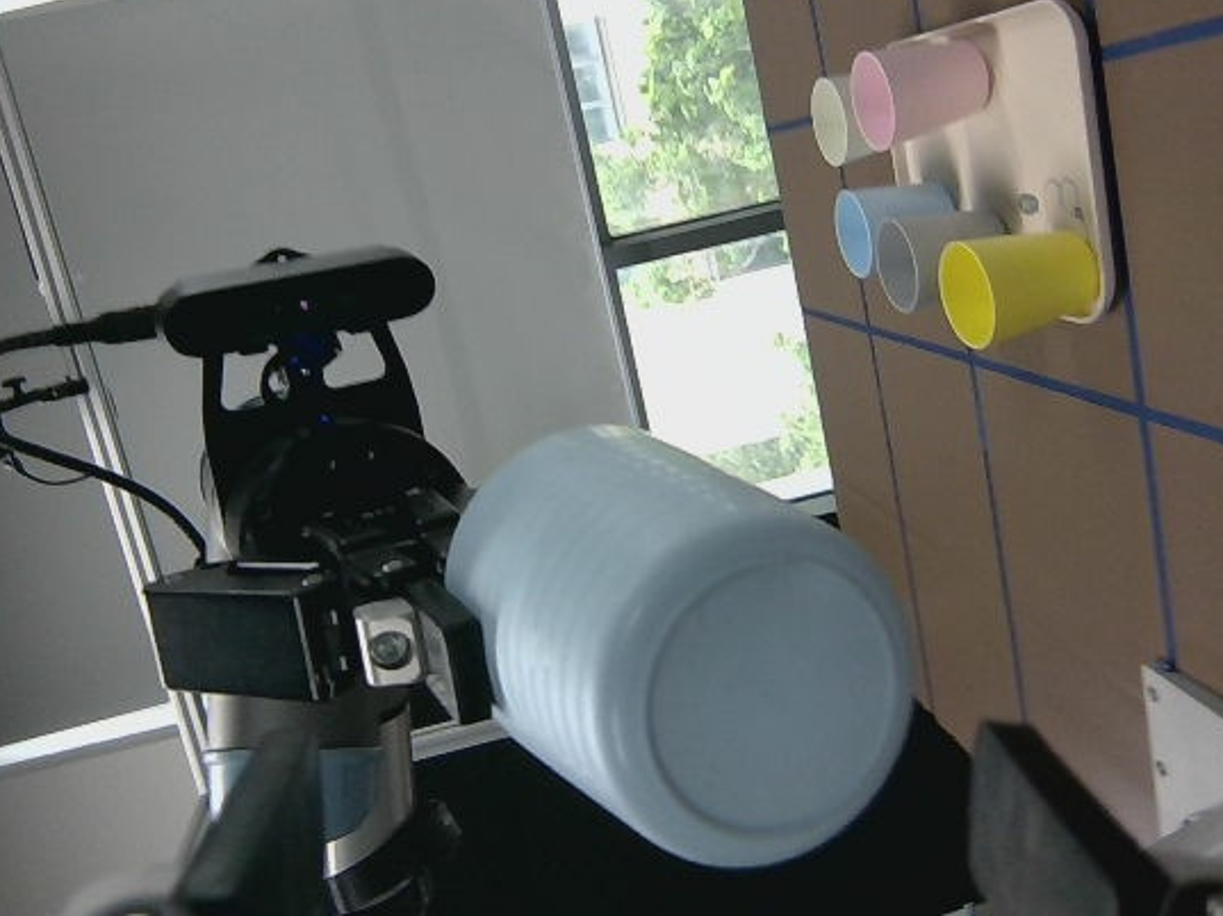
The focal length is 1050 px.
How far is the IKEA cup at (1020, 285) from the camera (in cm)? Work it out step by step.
Actual span ≈ 6.5 cm
Opposite edges: (1013, 236), (1027, 331)
Span in pixels = √((1027 - 1013)² + (331 - 236)²) = 96 px
Distance = focal length · actual span / span in pixels = 1050 · 6.5 / 96 = 71.1 cm
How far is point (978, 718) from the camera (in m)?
1.15
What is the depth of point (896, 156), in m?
0.98
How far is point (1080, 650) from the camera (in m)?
0.88
